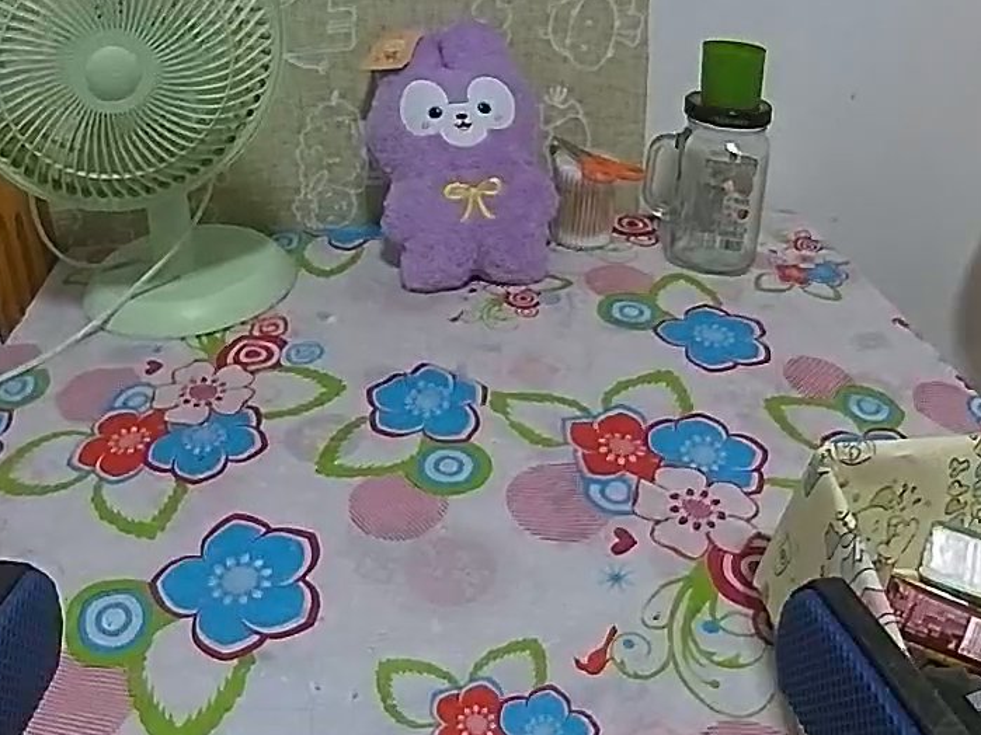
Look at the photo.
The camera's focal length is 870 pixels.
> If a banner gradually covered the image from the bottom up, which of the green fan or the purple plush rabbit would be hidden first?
the purple plush rabbit
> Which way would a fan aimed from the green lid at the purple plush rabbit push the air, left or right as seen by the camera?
left
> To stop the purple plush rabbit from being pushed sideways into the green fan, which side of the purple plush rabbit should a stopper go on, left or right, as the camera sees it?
left
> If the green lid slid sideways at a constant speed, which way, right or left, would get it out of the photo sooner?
right
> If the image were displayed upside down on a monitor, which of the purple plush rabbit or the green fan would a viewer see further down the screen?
the green fan
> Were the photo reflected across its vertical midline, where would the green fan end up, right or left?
right
